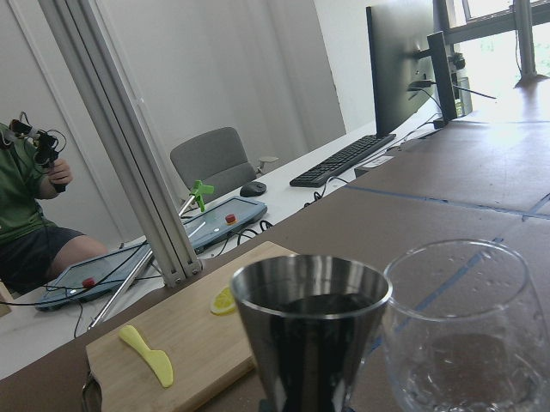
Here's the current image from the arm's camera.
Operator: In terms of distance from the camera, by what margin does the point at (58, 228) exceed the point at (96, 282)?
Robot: 408 mm
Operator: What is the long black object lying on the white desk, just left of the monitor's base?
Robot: A computer keyboard
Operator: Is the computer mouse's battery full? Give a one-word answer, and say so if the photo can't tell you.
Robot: Unknown
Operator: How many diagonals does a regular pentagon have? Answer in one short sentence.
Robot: A regular pentagon has five diagonals.
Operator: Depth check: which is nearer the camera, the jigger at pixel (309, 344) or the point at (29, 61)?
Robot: The jigger at pixel (309, 344)
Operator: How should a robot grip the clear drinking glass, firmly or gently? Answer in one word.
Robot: Gently
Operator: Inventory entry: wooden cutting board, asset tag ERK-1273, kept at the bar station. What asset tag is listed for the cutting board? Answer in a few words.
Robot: ERK-1273
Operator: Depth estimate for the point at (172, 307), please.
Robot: 614 mm
